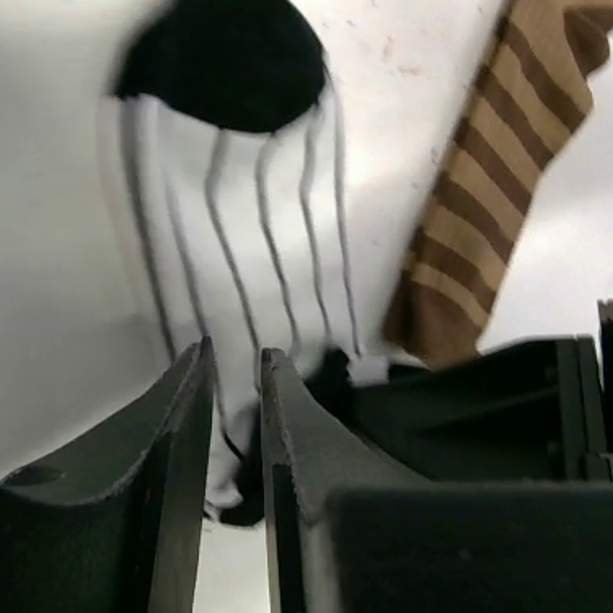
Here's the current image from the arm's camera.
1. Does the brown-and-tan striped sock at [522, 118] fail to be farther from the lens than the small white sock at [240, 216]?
No.
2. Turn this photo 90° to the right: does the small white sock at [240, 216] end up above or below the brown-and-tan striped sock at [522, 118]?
Above.
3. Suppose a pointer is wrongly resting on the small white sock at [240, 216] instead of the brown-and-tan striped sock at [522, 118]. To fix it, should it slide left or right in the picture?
Right.
